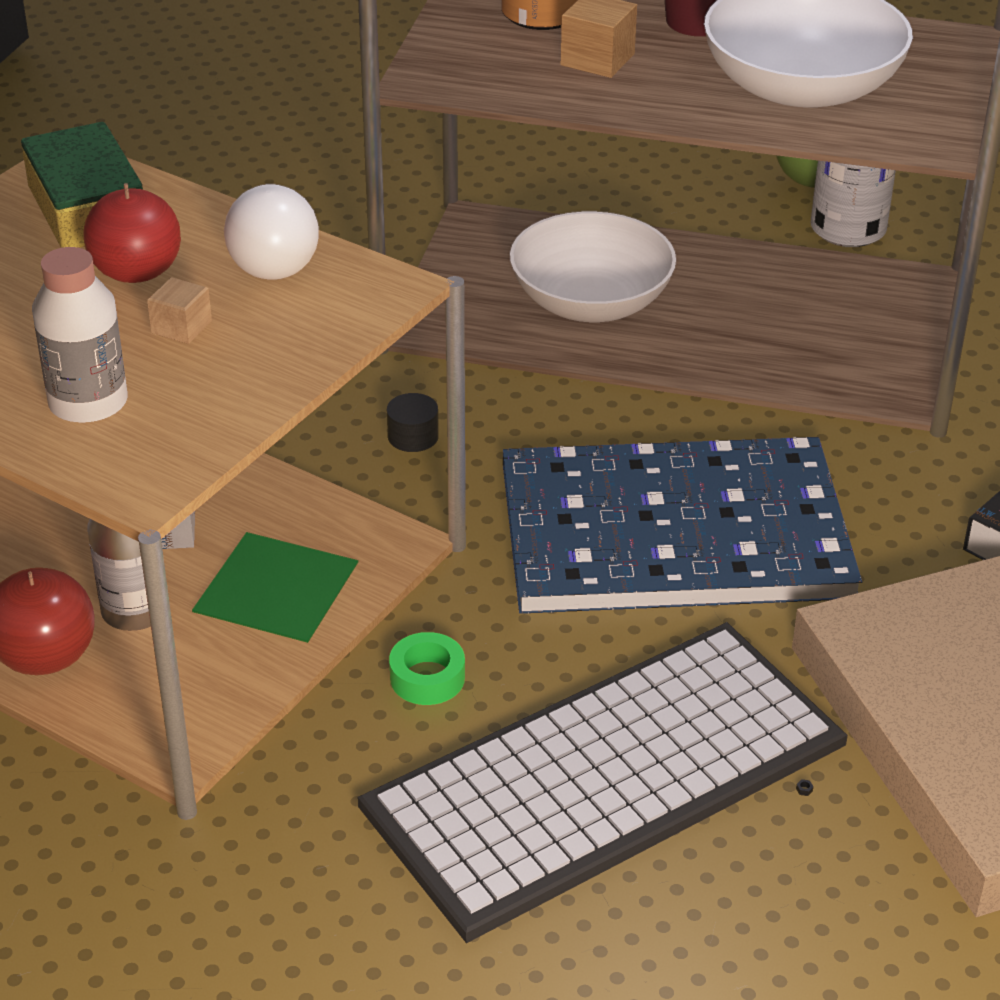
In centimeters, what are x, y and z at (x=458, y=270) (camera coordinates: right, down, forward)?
(-3.6, -20.0, 181.0)

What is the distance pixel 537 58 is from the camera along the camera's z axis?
1.625 meters

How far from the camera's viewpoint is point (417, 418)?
161.3 centimetres

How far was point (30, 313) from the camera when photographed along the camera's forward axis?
1.357 m

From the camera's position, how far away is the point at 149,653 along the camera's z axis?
144.0 centimetres

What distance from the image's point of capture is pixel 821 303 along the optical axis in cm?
177.5

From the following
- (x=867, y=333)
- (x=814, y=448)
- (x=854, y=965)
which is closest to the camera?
(x=854, y=965)

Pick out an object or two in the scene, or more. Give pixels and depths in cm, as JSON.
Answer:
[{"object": "cube", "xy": [179, 310], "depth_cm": 131.5}, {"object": "bowl", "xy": [808, 47], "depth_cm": 162.7}]

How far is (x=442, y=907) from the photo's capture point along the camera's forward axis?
1.273 m

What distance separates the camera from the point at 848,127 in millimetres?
1546

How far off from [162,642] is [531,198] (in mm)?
802

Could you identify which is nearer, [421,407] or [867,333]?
[421,407]

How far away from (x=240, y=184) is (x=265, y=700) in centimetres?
67.9

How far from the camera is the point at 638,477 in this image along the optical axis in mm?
1577

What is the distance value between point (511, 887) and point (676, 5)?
741 millimetres

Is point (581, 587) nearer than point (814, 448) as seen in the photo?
Yes

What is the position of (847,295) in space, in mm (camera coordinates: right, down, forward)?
(299, -176, 1784)

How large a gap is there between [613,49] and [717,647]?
476 mm
